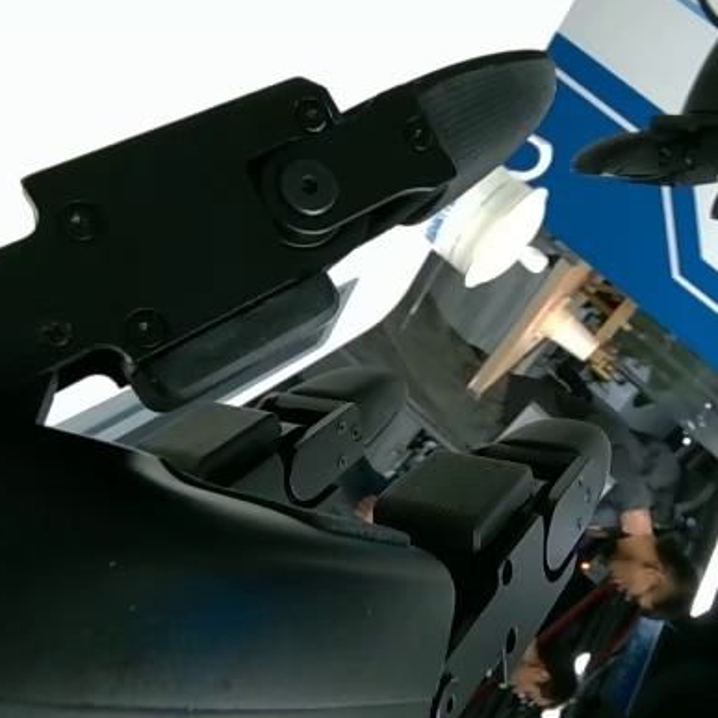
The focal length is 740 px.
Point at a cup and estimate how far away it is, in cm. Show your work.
Pixel: (507, 227)
Endpoints: (455, 267), (546, 199)
Apparent size = √((546 − 455)² + (267 − 199)²) = 114 px
Real size ≈ 8.7 cm
Depth = focal length × real size / apparent size = 740 × 8.7 / 114 = 56.5 cm
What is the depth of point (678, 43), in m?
1.07
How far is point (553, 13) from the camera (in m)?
0.65
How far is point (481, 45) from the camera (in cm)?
57.6
